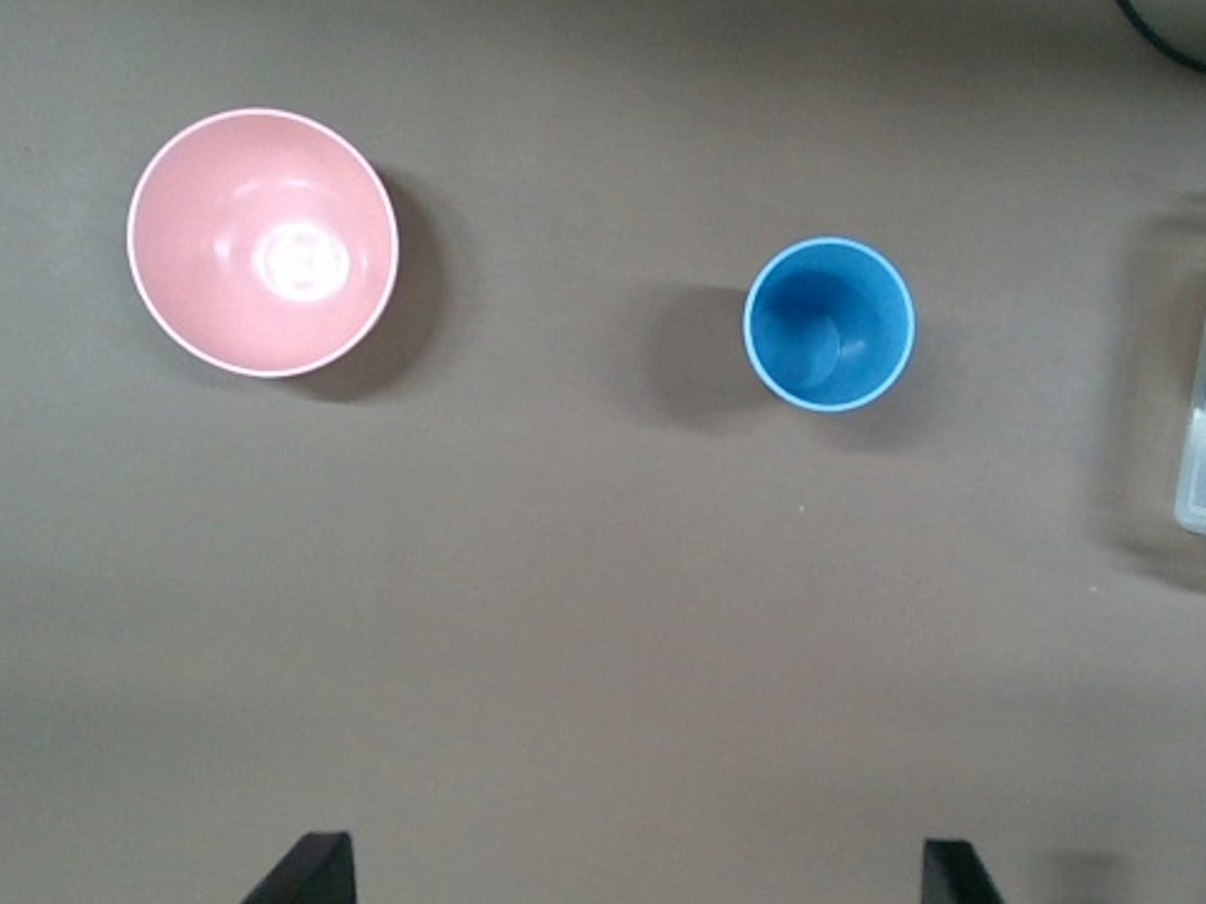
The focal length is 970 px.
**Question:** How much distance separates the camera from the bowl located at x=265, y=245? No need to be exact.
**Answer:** roughly 54 centimeters

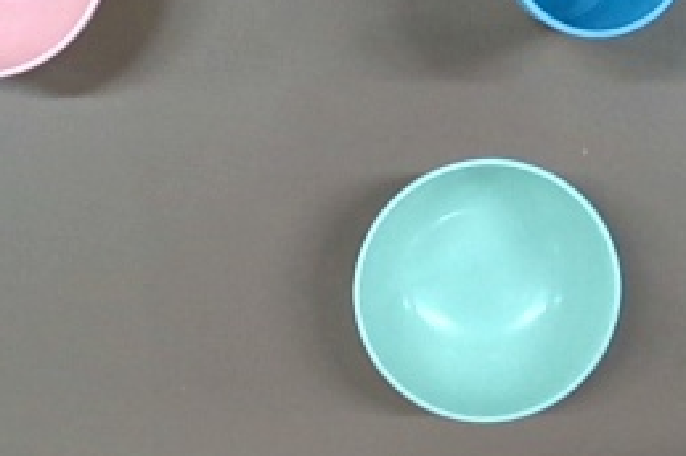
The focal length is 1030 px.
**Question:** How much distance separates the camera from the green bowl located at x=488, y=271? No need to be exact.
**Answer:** roughly 57 centimeters

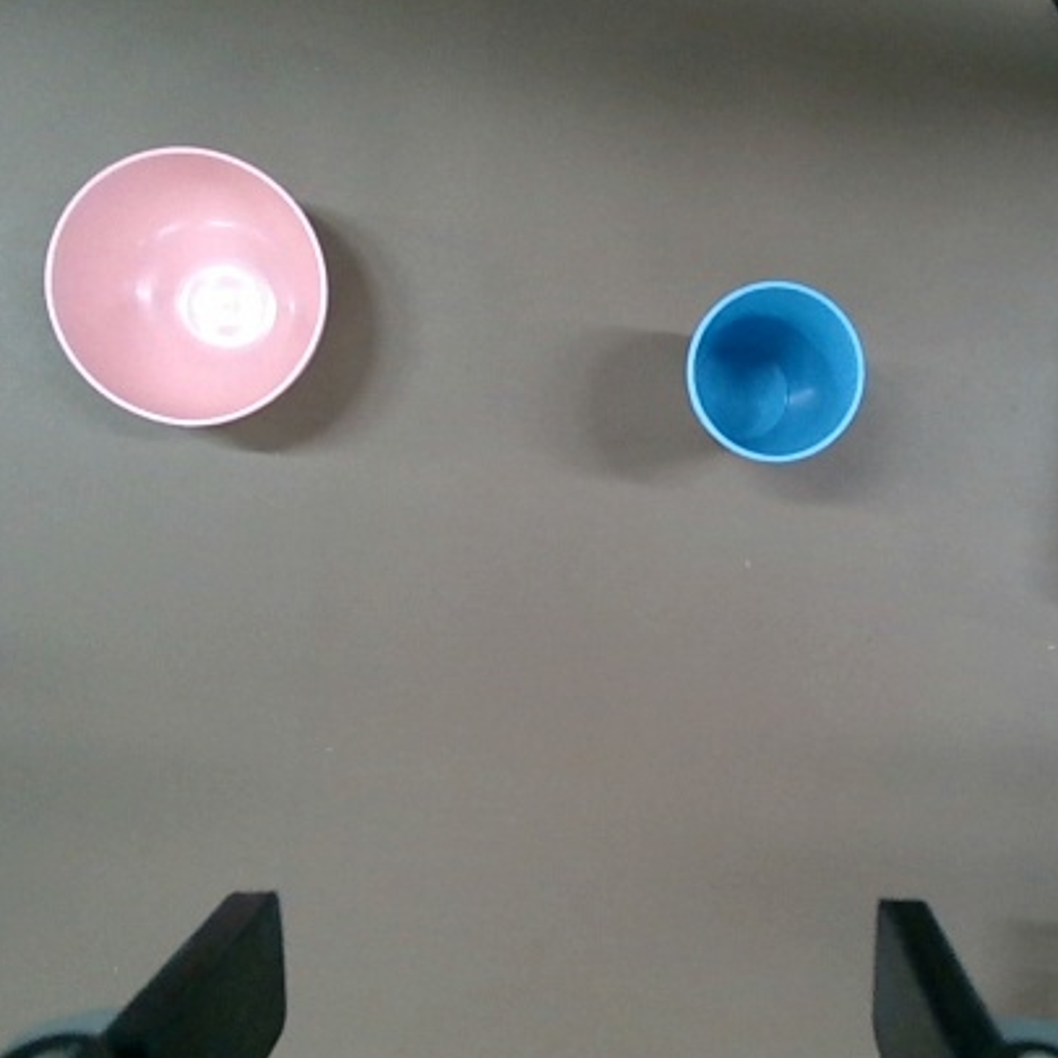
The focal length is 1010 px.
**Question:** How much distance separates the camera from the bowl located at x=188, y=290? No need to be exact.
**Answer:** roughly 54 centimeters

